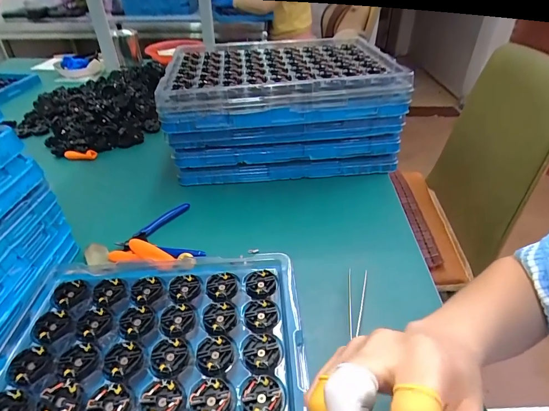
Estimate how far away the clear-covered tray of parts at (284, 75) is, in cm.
59.4
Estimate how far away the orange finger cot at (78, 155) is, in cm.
65.1
